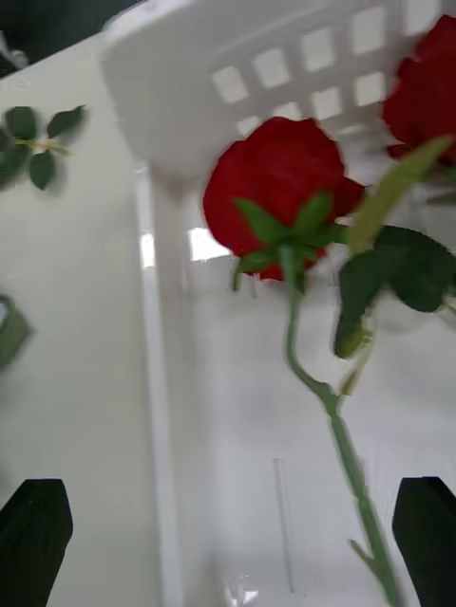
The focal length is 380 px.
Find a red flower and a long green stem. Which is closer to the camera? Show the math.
Red flower: pixel (279, 167), depth ≈ 18.1 cm
Long green stem: pixel (380, 563), depth ≈ 12.9 cm
Comparison: 12.9 < 18.1
Answer: long green stem
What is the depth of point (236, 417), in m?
0.249
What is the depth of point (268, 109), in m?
0.232
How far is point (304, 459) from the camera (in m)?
0.229
